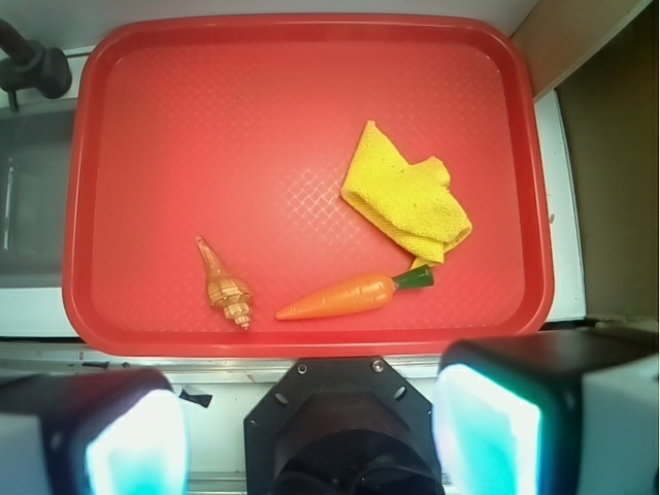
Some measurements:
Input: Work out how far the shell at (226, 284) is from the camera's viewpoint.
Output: Close to 26.4 cm.
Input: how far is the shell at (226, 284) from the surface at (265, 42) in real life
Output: Roughly 22.3 cm.
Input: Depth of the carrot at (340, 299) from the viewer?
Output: It's 27.0 cm away.
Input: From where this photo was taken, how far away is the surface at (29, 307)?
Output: I'd estimate 28.7 cm.
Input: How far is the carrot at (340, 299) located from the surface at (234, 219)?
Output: About 11.3 cm, straight-line.
